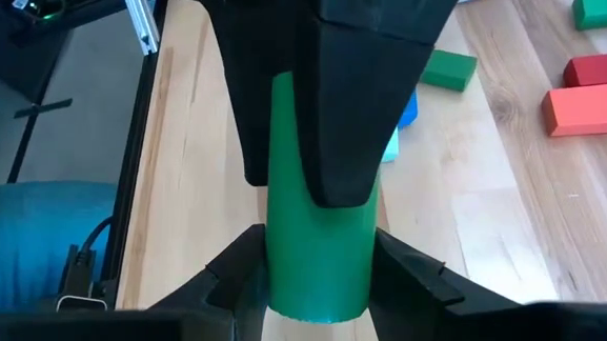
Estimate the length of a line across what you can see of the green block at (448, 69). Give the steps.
Actual size ≈ 2.8 cm
Edge pixels: (445, 86), (452, 53)
Size in pixels = √((452 - 445)² + (86 - 53)²) = 34 px
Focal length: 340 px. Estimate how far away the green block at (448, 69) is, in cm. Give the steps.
Distance = focal length × actual size / size in pixels = 340 × 2.8 / 34 = 28.0 cm
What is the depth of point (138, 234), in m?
0.318
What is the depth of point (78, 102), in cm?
181.8
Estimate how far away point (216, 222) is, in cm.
29.6
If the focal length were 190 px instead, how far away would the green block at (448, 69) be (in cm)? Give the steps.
Distance = focal length × actual size / size in pixels = 190 × 2.8 / 34 = 15.6 cm
